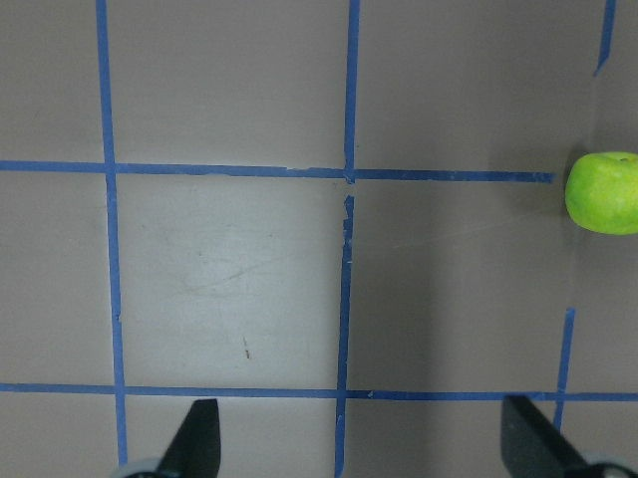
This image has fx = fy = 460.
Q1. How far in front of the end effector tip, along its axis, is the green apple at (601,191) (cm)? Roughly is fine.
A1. 26

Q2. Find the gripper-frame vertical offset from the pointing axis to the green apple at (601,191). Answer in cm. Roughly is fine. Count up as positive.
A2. 7

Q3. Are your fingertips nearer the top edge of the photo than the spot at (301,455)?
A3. yes

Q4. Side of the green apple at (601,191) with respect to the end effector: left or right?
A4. right

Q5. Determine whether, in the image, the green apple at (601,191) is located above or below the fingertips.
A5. above

